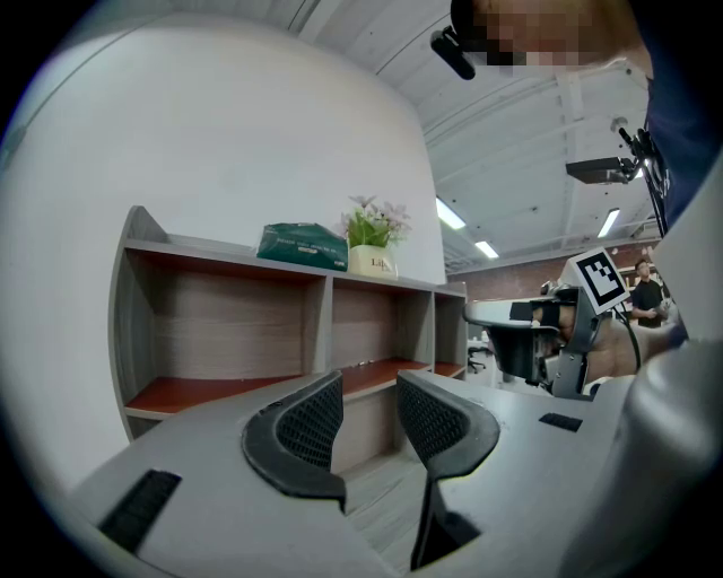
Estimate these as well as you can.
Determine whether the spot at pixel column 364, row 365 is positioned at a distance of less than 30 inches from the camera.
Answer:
yes
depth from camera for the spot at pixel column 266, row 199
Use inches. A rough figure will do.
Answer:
13 inches
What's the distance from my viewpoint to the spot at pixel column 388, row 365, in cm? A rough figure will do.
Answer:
44 centimetres
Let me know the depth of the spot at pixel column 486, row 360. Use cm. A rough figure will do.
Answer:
271 centimetres
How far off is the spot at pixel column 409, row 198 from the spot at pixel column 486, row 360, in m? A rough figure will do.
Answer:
3.45 metres
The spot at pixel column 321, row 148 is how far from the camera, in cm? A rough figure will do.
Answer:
43 centimetres
